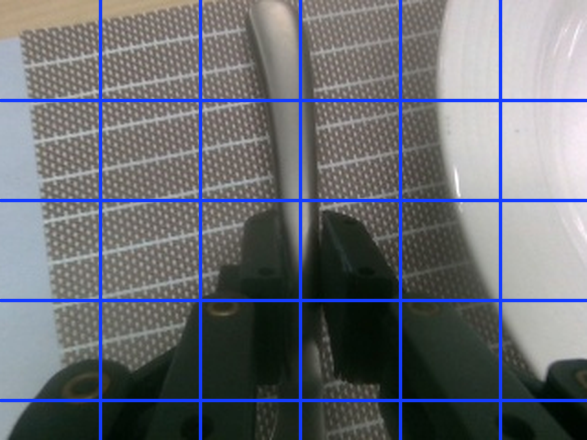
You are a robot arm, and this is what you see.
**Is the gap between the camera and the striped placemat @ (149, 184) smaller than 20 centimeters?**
yes

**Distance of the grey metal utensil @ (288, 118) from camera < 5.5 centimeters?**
no

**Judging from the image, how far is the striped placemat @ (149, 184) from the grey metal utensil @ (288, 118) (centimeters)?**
4.7 centimeters

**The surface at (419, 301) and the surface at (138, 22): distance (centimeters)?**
11.8 centimeters

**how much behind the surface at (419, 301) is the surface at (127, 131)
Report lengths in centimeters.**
4.5 centimeters

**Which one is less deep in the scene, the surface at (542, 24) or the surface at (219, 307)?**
the surface at (219, 307)

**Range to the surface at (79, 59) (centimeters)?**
12.0 centimeters

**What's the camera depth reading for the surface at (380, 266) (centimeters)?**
7.8 centimeters

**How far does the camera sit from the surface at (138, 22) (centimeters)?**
12.4 centimeters

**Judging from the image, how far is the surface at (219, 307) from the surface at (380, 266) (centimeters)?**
3.2 centimeters

